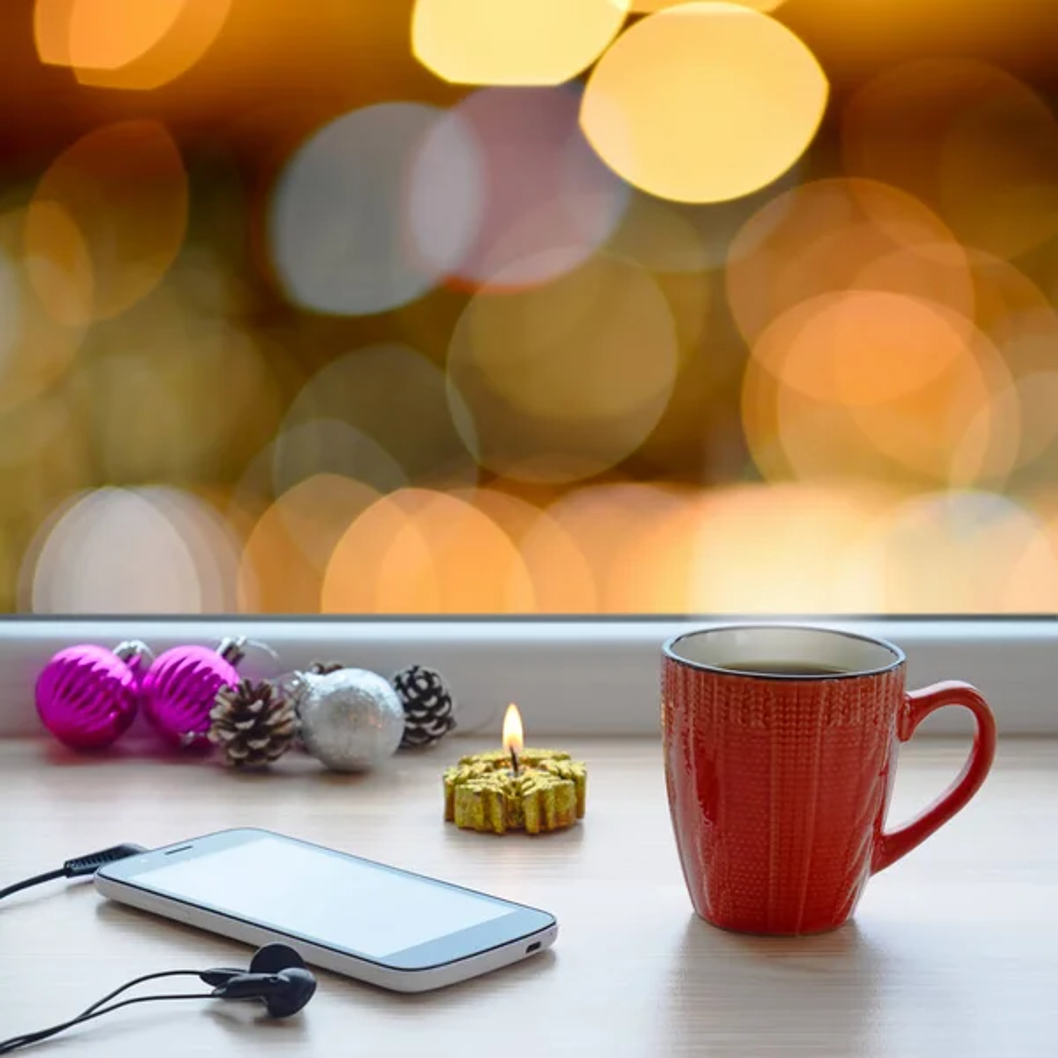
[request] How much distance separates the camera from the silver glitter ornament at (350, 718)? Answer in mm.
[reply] 870 millimeters
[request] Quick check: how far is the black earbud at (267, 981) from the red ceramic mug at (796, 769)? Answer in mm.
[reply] 172 millimeters
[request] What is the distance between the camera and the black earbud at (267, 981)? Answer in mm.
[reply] 629 millimeters
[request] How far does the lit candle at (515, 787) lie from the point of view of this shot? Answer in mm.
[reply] 800 millimeters
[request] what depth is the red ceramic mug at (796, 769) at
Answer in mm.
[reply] 667 millimeters
